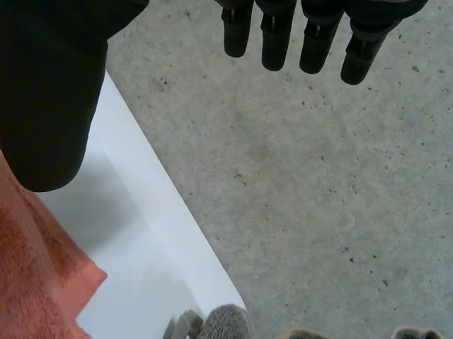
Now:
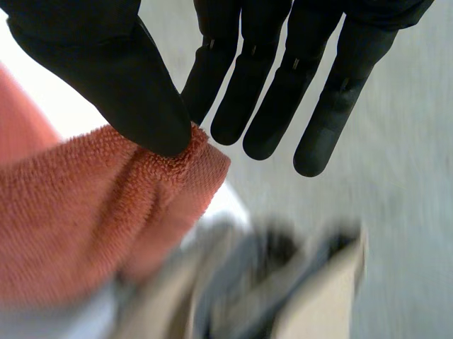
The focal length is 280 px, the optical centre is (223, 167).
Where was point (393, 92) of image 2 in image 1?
[406, 140]
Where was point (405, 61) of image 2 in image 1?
[421, 108]
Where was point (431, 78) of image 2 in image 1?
[445, 130]
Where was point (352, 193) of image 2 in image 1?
[355, 251]
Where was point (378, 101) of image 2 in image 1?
[390, 149]
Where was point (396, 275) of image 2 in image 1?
out of view
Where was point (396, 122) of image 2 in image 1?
[407, 174]
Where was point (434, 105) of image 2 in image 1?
[447, 159]
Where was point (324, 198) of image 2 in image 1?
[323, 255]
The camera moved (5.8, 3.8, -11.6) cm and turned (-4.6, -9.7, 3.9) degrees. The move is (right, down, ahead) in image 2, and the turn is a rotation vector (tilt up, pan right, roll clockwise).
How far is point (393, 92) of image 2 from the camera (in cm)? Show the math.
In image 1: (406, 140)
Lens distortion: small
Corrected for the turn = (406, 140) rotated by (4.6, 9.7, -3.9) degrees = (483, 95)
Disparity in x = 483 − 393 = 90 px
Pixels from centre = 483 − 223 = 260 px
Depth = (focal length × move right − pixels from centre × move ahead) ÷ disparity = (280 × 5.8 − 260 × (-11.6)) ÷ 90 = (1624 − (-3016)) ÷ 90 = 4640 ÷ 90 = 51.6 cm
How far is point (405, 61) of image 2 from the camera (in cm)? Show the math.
In image 1: (421, 108)
Lens distortion: small
Corrected for the turn = (421, 108) rotated by (4.6, 9.7, -3.9) degrees = (503, 55)
Disparity in x = 503 − 405 = 98 px
Pixels from centre = 503 − 223 = 280 px
Depth = (focal length × move right − pixels from centre × move ahead) ÷ disparity = (280 × 5.8 − 280 × (-11.6)) ÷ 98 = (1624 − (-3248)) ÷ 98 = 4872 ÷ 98 = 49.7 cm
